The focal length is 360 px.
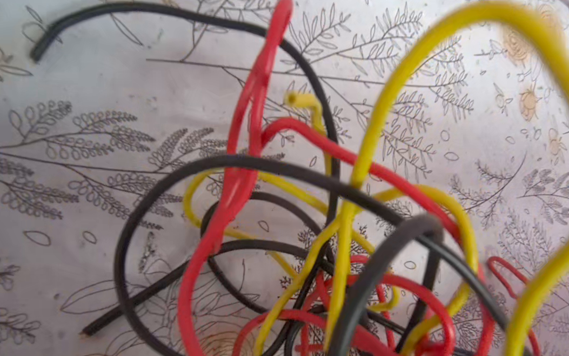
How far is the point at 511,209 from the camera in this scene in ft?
0.701

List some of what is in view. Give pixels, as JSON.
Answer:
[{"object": "cables", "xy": [343, 265]}]

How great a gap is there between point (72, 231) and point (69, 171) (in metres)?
0.018

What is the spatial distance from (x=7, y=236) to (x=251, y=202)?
7.5cm

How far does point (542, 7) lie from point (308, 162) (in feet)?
0.703

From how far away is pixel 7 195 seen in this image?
0.385 feet

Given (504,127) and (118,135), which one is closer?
(118,135)

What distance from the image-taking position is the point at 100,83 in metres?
0.132

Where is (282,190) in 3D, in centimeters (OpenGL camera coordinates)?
(0.0, -0.6, -15.2)

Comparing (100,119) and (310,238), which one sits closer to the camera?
(100,119)

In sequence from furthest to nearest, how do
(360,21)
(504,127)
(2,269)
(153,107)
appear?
1. (504,127)
2. (360,21)
3. (153,107)
4. (2,269)

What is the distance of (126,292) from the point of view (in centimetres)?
12.3

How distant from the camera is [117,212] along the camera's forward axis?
0.418 feet

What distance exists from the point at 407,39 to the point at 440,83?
0.029 m

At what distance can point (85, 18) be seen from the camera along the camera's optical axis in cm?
13.3

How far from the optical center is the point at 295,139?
158 mm

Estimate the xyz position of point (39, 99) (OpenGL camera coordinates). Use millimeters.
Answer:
(-73, 21, -125)

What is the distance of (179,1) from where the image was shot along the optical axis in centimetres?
14.7
